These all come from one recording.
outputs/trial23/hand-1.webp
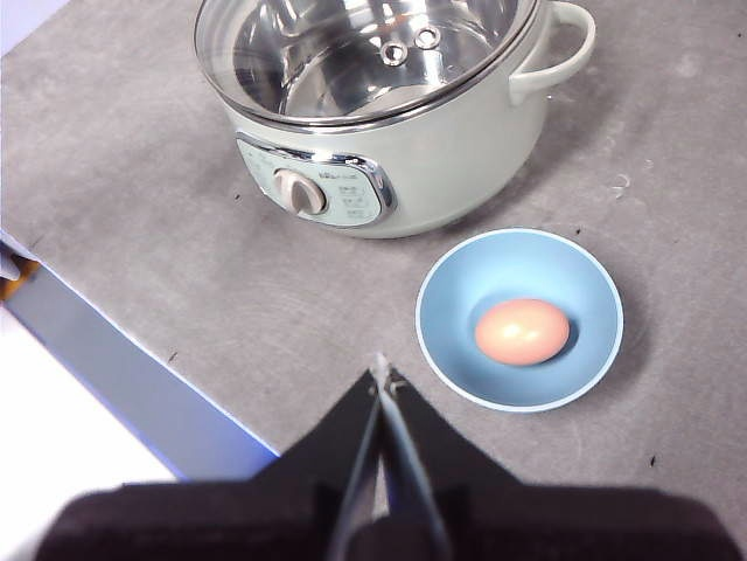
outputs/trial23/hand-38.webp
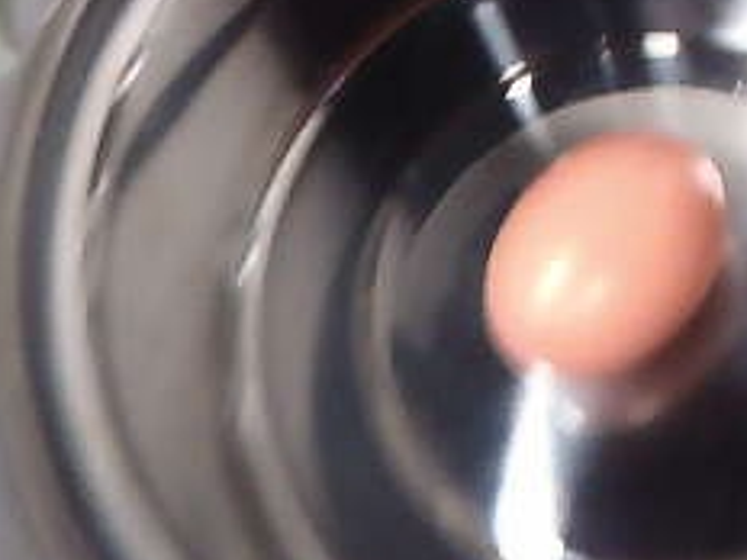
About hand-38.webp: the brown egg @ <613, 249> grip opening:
5 centimetres.
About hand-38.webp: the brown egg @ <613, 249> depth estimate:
30 centimetres.
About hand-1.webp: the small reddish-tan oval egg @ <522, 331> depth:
33 centimetres.
